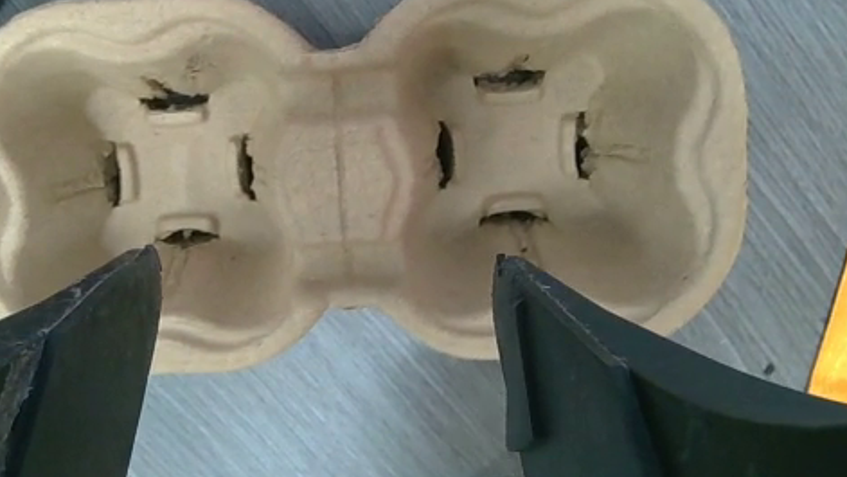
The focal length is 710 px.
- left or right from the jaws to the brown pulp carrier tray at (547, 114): right
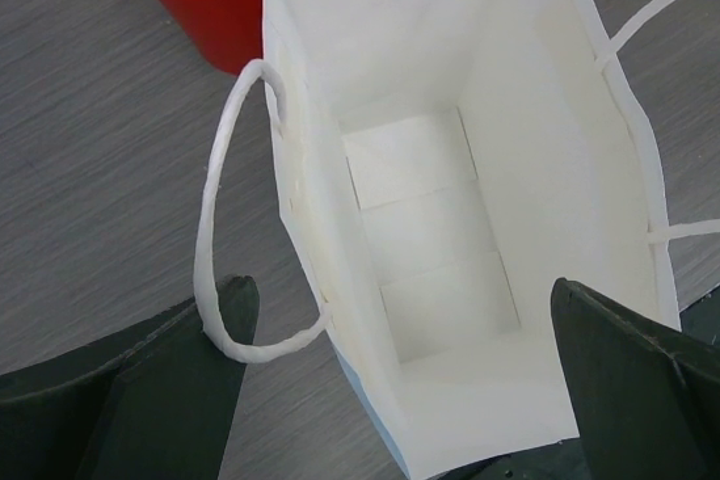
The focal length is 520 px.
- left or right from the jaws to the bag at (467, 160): right
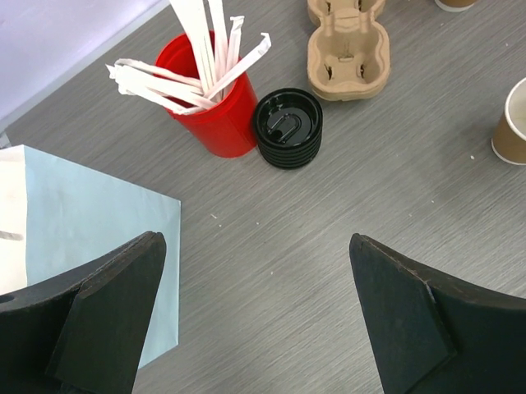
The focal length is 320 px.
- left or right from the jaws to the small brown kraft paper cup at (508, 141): right
